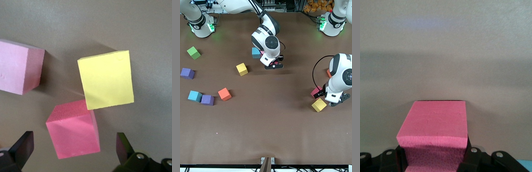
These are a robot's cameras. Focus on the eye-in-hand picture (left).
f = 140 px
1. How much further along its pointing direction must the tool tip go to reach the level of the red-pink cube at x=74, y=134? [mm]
23 millimeters
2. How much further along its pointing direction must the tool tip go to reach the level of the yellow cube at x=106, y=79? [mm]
10 millimeters
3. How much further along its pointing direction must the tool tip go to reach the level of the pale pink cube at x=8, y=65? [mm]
13 millimeters
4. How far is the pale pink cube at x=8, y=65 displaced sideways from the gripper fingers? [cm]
8.1 centimeters left
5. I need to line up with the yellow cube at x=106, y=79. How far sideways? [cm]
3.7 centimeters right
